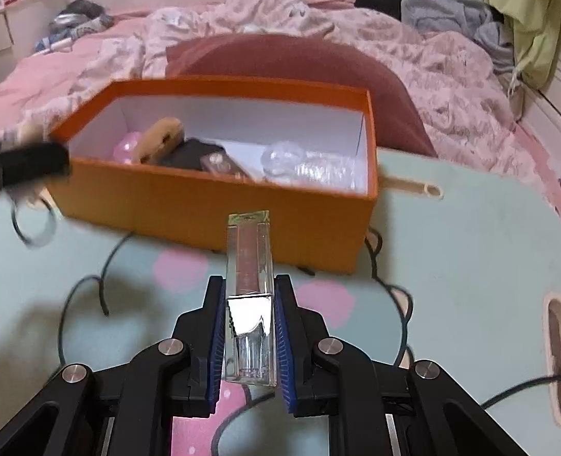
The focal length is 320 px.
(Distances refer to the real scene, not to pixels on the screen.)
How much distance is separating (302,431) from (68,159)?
0.549 feet

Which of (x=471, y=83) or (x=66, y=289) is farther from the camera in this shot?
(x=471, y=83)

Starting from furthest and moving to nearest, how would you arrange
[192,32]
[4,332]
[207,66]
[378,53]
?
[192,32] → [378,53] → [207,66] → [4,332]

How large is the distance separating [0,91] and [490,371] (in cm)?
132.9

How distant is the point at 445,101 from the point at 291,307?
53.1 centimetres

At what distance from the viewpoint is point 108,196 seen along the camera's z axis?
0.18 meters

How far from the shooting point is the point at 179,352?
2.97 inches

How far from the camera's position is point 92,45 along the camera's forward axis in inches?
35.02

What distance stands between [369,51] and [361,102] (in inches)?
18.05

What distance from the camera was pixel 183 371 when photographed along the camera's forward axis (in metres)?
0.07

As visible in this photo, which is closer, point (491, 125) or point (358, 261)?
point (358, 261)

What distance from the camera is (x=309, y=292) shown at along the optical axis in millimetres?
187

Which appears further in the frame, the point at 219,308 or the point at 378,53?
the point at 378,53

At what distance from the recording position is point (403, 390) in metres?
0.07

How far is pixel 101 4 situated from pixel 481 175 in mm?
1589

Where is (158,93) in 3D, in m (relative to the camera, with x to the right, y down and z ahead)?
(-0.109, -0.121, 0.252)

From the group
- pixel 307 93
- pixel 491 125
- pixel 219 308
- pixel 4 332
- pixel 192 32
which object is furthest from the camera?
pixel 192 32

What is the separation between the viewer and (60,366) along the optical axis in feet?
0.46

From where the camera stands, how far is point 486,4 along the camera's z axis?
666mm

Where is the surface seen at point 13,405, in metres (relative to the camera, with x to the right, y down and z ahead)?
(-0.152, 0.112, 0.114)

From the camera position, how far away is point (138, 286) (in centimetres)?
18.2

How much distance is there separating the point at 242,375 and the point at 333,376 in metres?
0.04

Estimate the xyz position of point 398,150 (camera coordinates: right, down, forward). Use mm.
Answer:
(116, -74, 288)
